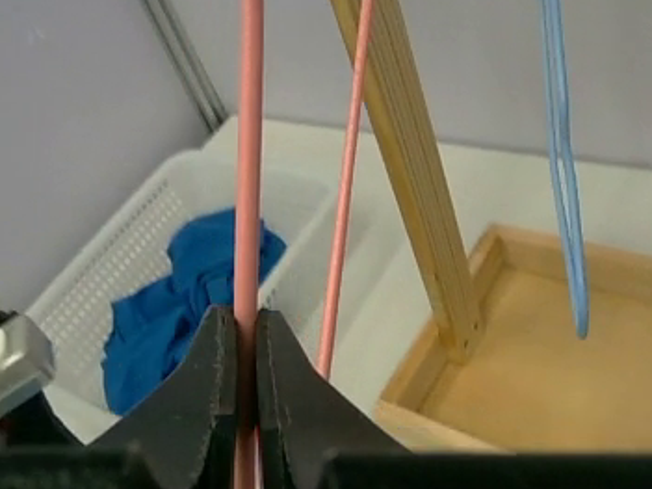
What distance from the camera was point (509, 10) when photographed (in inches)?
29.12

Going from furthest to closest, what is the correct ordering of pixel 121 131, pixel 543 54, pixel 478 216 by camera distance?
pixel 121 131
pixel 478 216
pixel 543 54

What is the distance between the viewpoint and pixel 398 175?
528 mm

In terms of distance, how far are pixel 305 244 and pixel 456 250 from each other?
167 mm

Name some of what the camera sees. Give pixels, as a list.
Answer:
- blue hanger (556,54)
- bare pink hanger (249,147)

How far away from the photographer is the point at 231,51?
102.0 cm

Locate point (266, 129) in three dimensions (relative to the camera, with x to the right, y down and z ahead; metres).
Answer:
(-0.090, -0.172, 1.078)

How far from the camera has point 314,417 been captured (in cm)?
9.0

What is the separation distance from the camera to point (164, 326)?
0.76 meters

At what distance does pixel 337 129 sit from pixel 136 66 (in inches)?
11.77

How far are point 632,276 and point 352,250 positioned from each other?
30.0 centimetres

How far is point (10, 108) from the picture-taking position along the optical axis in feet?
2.85

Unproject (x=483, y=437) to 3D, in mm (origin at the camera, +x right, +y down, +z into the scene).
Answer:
(131, 161, 626)

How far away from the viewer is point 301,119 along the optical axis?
1.06m

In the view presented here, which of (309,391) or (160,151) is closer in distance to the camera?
(309,391)

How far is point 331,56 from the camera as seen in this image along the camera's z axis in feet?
3.03

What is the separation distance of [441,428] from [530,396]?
0.325 ft

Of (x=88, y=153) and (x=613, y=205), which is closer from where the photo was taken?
(x=613, y=205)
